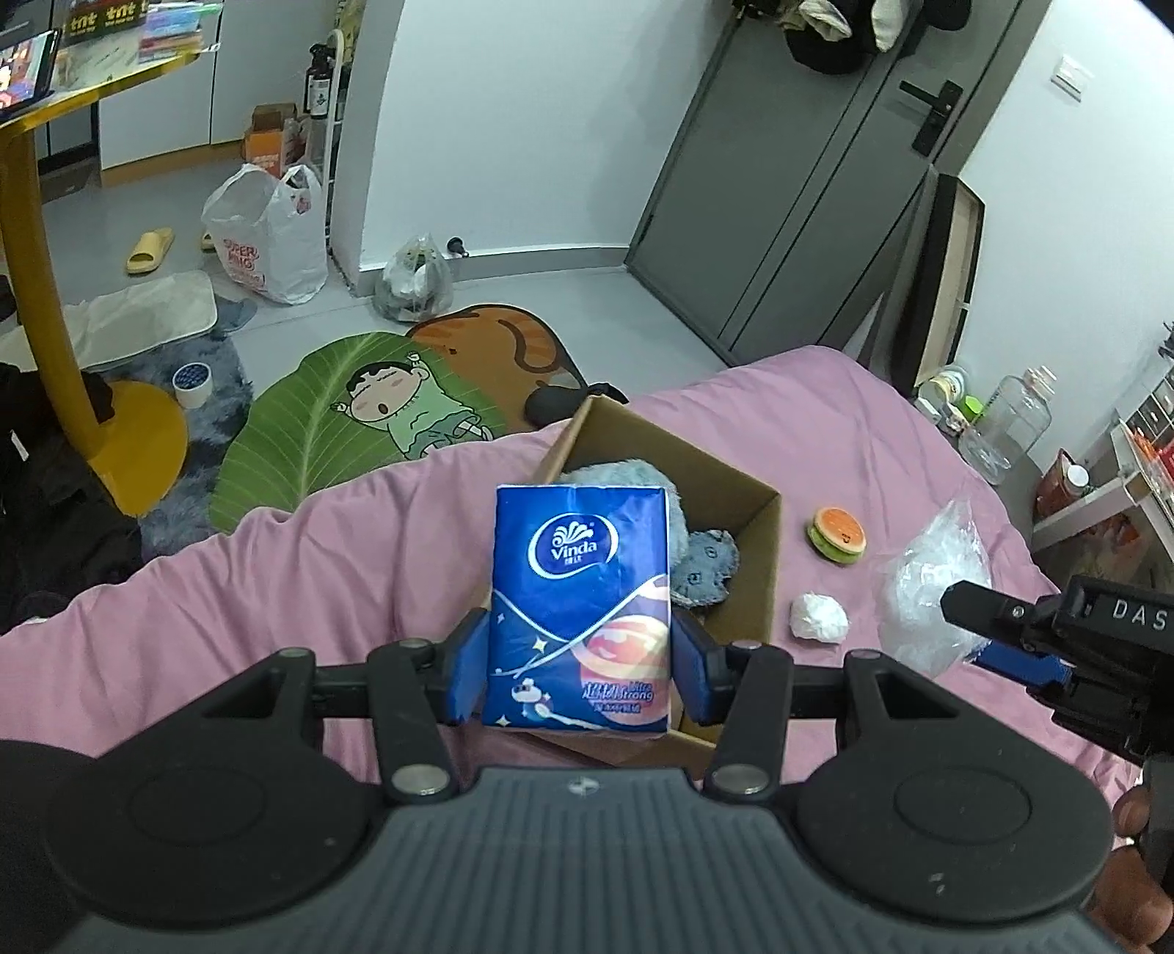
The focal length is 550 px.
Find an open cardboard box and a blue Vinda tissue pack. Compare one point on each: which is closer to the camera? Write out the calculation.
Open cardboard box: at (756, 558), depth ≈ 34.9 cm
Blue Vinda tissue pack: at (580, 610), depth ≈ 13.5 cm
Compare the depths: 13.5 < 34.9
Closer to the camera: blue Vinda tissue pack
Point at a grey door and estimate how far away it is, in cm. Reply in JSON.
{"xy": [800, 169], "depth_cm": 114.2}
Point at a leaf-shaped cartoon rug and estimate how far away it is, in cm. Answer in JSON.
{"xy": [345, 434], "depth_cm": 94.7}
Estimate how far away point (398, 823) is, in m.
0.050
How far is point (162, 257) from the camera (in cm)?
107.1
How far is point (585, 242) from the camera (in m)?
1.556
